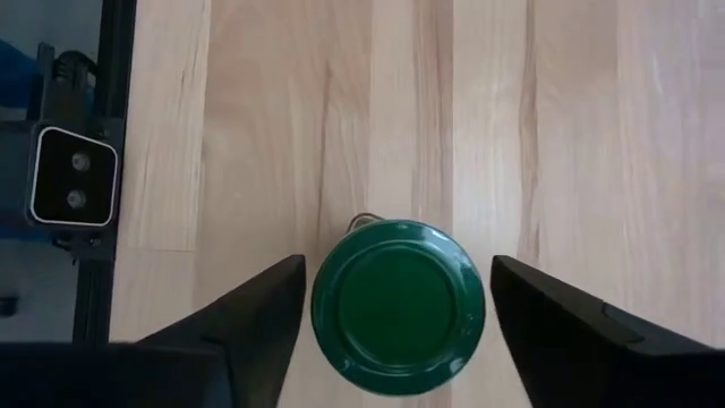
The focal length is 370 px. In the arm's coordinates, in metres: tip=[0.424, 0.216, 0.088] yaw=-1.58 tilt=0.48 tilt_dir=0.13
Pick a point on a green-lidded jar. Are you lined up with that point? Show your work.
Green-lidded jar: at (399, 306)
Going straight down, the gripper lands at: (400, 266)
Offset right in the picture ≈ -0.001 m
Offset up in the picture ≈ -0.009 m
Picture right, in the arm's axes = (cos(yaw), sin(yaw)) = (cos(-1.58), sin(-1.58)) = (-0.009, -1.000)
Picture up, in the arm's axes = (-sin(yaw), cos(yaw)) = (1.000, -0.009)
Move = offset right * picture right + offset up * picture up = -0.001 * (-0.009, -1.000) + (-0.009) * (1.000, -0.009) = (-0.009, 0.001) m
Goal = tip + move = (0.424, 0.216) + (-0.009, 0.001) = (0.415, 0.217) m
Distance to move = sqrt((-0.009)^2 + 0.001^2) = 0.009 m
Lined up (within 0.02 m)? 0.009 < 0.02, so yes
